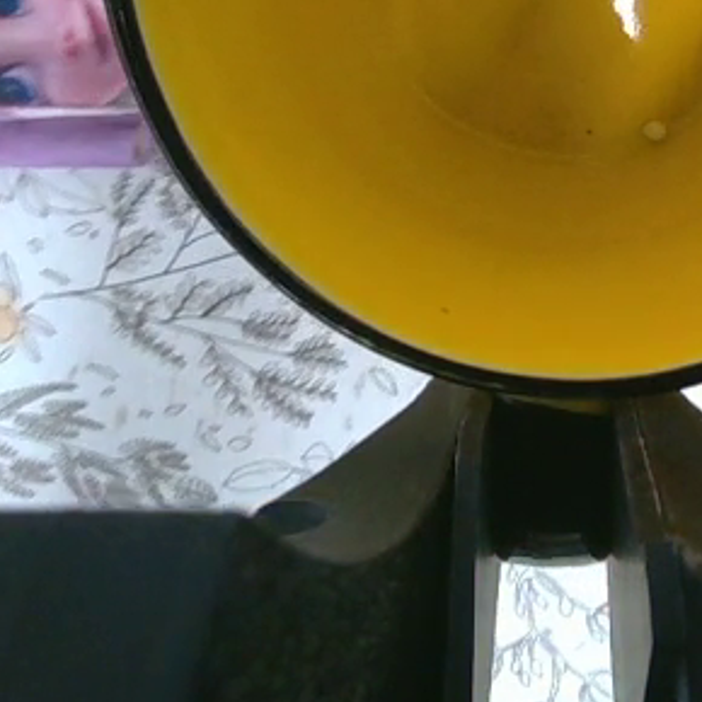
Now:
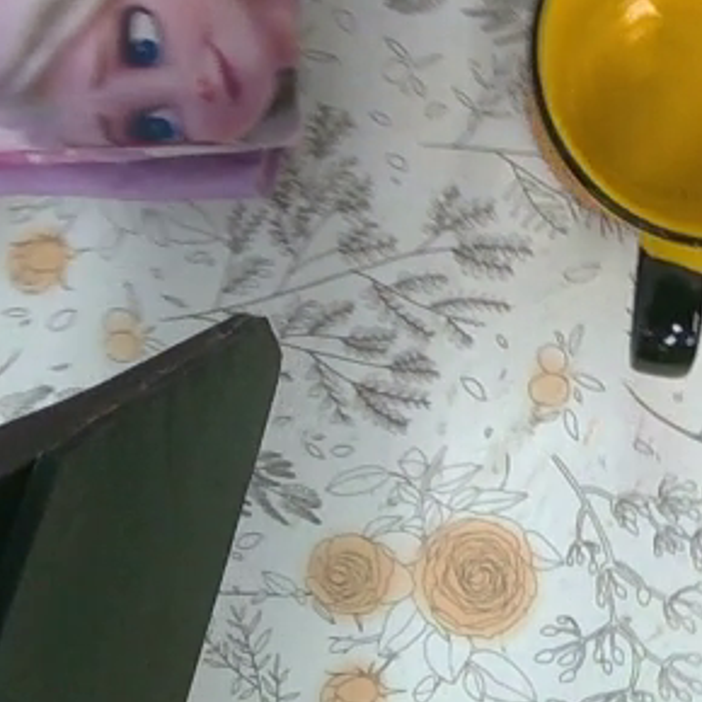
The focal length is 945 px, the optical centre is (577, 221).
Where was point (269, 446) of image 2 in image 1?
[159, 438]
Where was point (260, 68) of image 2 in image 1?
hidden
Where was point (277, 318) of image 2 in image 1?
[168, 297]
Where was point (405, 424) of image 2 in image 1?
[308, 418]
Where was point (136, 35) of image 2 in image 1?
out of view
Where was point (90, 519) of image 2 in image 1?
on the gripper
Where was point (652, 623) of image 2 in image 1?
[575, 635]
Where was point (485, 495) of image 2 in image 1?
hidden
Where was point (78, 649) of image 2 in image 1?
on the gripper
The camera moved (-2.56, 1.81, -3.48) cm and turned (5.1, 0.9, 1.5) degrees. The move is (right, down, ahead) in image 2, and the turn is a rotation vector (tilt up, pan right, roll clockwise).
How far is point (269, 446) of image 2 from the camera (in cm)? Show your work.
In image 1: (159, 438)
Lens distortion: small
Without the rotation = (159, 438) rotated by (-5.1, -0.9, -1.5) degrees = (137, 542)
Parallax in x = 137 - 269 = -132 px
Pixels from centre = 137 - 577 = -440 px
Depth = (focal length * move right - pixels from centre * move ahead) / parallax = (945 * (-2.56) - (-440) * (-3.48)) / (-132) = (-2419.2 - 1531.2) / (-132) = -3950.4 / (-132) = 29.9 cm
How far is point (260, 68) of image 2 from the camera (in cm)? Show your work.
In image 1: hidden, so can't triangulate
Depth by eye ≈ 27.7 cm
